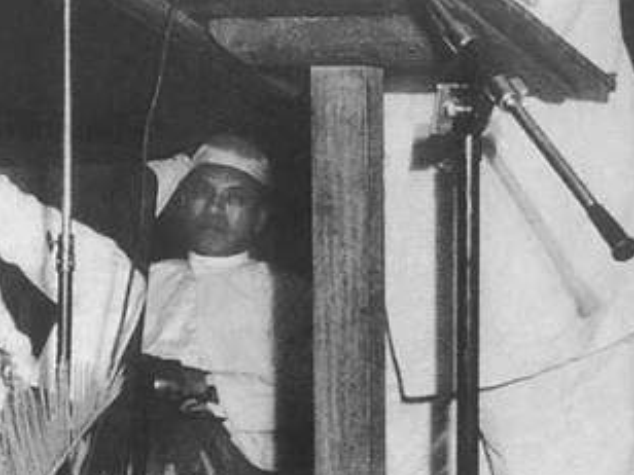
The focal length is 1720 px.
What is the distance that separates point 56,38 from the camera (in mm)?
3988

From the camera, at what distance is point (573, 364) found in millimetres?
2824

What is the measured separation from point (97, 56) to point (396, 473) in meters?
1.57

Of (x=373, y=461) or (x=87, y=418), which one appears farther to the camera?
(x=87, y=418)

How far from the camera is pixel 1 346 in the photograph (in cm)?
375

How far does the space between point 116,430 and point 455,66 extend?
200cm

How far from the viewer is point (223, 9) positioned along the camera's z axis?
2.14 meters

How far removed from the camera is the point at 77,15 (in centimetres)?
408

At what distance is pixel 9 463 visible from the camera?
2.89m

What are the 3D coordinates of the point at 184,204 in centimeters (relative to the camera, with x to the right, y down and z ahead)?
(-32, -8, 419)

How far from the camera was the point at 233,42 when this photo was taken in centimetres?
220

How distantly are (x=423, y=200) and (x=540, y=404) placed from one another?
1.28 feet

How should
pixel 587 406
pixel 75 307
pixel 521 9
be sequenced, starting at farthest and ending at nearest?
pixel 75 307
pixel 587 406
pixel 521 9

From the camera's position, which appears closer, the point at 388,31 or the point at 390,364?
the point at 388,31

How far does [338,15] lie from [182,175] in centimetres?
214

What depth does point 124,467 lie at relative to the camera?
12.3ft

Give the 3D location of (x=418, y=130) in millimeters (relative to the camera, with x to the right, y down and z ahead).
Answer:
(169, -178, 2857)

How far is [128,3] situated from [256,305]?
6.46 feet

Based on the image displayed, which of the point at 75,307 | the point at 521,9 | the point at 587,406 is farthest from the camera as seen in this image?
the point at 75,307

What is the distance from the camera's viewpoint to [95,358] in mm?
3754

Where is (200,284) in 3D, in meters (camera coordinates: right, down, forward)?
(-0.27, 0.11, 4.13)

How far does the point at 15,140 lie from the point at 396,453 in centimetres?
142
